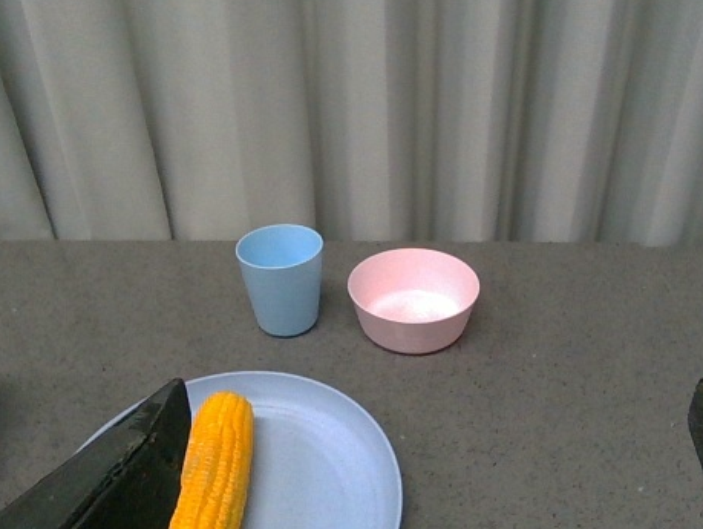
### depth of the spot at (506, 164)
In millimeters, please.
684mm

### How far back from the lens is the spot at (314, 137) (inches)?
26.4in

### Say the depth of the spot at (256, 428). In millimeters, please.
460mm

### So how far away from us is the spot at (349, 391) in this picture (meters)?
0.502m

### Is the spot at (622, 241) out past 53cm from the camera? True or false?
True

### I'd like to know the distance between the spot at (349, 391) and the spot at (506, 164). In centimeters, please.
33.4cm

